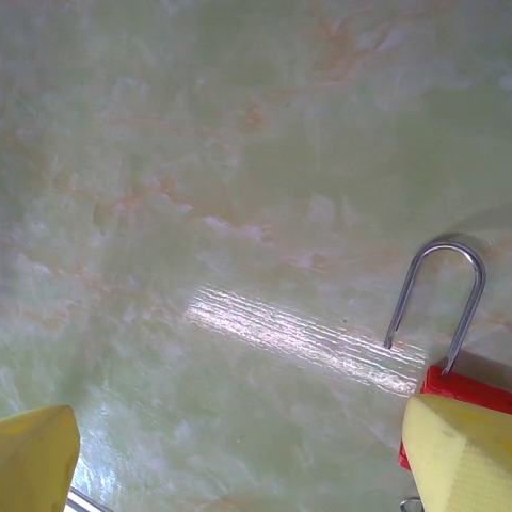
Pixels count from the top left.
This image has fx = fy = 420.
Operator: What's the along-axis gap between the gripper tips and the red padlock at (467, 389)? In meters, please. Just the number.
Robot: 0.068
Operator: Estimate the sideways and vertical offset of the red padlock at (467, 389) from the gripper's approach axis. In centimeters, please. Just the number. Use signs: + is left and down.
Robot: [-10.0, 5.4]
